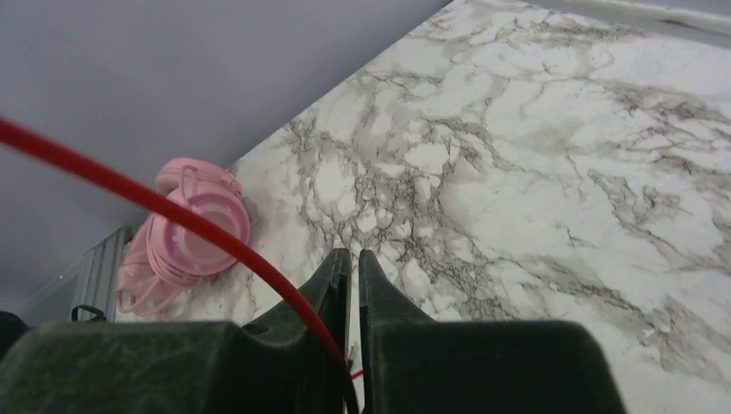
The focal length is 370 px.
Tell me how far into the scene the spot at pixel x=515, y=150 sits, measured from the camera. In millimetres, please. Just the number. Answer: 361
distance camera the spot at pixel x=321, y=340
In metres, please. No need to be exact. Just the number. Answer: 0.07
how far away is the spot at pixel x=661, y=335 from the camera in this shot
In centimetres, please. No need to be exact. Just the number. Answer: 23
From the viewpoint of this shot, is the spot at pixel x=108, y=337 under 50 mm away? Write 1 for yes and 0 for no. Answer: 1
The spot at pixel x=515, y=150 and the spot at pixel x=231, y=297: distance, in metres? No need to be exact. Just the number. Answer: 0.34
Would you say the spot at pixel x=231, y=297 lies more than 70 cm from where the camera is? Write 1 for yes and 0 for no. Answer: 0
